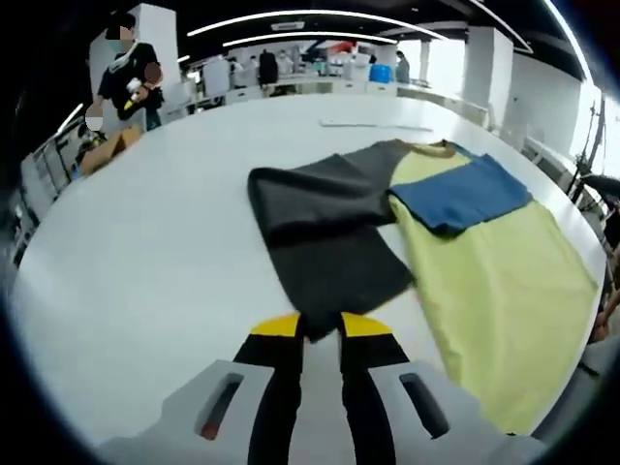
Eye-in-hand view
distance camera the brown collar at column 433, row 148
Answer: 12.6 inches.
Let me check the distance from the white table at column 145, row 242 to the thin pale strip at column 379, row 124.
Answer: 19.7 inches.
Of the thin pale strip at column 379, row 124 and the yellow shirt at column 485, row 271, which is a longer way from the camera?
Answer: The thin pale strip.
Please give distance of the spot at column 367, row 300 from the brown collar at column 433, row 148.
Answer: 12.8 inches.
